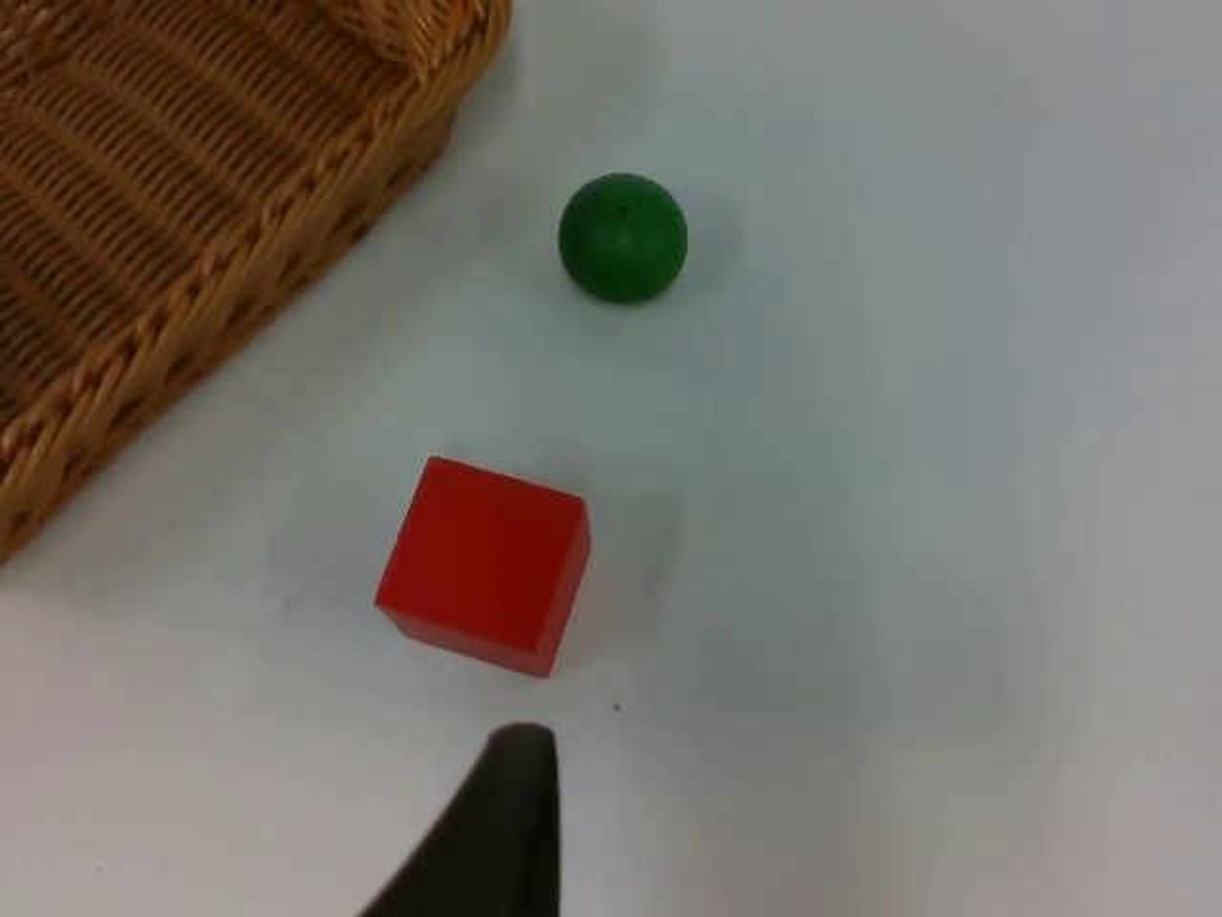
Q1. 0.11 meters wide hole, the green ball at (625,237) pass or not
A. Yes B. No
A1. A

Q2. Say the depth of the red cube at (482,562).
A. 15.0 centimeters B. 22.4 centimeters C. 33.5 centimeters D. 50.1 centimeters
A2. C

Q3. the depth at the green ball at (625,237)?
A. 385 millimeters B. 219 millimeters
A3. A

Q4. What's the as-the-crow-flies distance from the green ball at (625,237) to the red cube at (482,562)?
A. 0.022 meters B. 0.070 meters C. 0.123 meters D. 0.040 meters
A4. C

